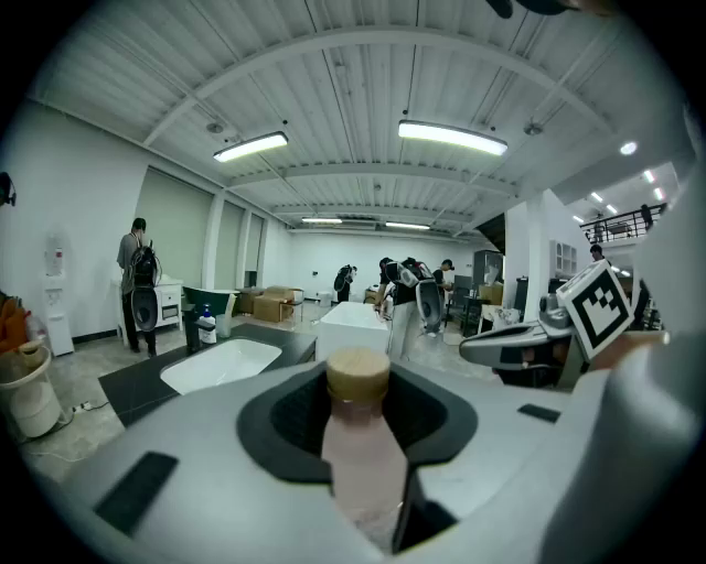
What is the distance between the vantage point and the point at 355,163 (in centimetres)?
222.0

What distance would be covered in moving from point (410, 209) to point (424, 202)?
403mm

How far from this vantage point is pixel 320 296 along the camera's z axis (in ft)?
16.432

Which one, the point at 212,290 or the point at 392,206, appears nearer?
the point at 212,290

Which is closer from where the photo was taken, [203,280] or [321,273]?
[203,280]

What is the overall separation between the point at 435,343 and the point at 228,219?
496.7cm

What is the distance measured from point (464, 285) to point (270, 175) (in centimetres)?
567.0

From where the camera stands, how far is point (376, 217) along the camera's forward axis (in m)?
4.434

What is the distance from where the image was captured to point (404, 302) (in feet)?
5.300

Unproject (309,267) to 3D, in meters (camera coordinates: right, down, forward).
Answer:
(-1.351, -0.467, 4.928)

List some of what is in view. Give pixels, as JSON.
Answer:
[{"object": "round tan cap", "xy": [359, 375]}, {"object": "pale pink plastic bottle", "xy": [361, 447]}]

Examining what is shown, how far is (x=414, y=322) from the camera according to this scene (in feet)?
5.816

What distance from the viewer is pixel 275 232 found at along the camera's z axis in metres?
4.740

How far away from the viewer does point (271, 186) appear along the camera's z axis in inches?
120.02

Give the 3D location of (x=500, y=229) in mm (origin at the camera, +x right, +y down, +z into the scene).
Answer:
(3379, -1223, 2999)

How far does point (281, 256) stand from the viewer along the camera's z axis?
498.8cm

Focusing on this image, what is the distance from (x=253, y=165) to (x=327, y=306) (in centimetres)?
399.8

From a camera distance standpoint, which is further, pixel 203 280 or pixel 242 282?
pixel 242 282
